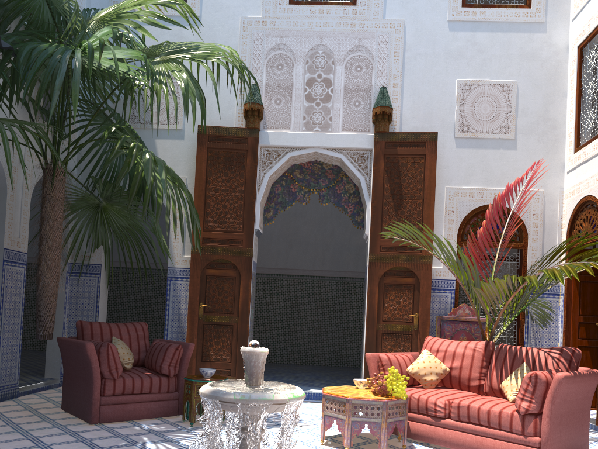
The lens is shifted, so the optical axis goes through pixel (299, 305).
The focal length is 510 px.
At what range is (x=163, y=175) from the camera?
3418 mm

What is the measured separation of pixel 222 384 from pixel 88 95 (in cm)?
421

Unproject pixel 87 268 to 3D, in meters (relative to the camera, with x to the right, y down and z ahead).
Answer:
(-2.04, -0.35, 4.92)

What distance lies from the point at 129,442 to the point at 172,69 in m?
2.46

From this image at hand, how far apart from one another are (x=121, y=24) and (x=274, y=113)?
1.70m

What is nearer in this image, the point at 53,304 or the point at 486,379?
the point at 486,379

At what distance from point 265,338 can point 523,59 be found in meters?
4.74

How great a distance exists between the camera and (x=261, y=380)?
6.47ft

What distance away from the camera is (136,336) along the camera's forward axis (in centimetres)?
390

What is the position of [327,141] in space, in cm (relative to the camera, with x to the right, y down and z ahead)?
(27, -155, 483)

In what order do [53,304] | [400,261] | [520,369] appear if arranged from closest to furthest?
1. [520,369]
2. [53,304]
3. [400,261]

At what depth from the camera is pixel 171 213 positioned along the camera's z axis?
16.1ft

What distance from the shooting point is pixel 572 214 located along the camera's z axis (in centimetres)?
454

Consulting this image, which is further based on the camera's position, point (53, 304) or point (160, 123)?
point (160, 123)

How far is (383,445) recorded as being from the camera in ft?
9.76

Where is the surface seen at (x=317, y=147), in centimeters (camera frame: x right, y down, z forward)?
(17, -150, 486)

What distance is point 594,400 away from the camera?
14.8 ft

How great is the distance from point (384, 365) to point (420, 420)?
442 mm

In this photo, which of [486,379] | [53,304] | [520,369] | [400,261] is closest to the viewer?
[520,369]

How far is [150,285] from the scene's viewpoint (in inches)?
304

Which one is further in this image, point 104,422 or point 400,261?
point 400,261

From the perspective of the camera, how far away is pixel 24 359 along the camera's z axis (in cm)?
643

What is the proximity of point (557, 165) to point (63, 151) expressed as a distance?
14.9 ft
